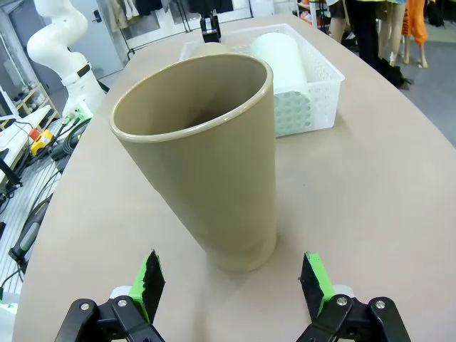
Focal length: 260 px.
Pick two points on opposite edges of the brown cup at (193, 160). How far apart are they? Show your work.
True size: about 12.0 cm
Edge pixels: (190, 59), (197, 241)
Size in pixels = sqrt((197 - 190)^2 + (241 - 59)^2) = 182 px
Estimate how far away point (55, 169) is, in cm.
67.1
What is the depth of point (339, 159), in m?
0.277
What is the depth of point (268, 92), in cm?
11.0
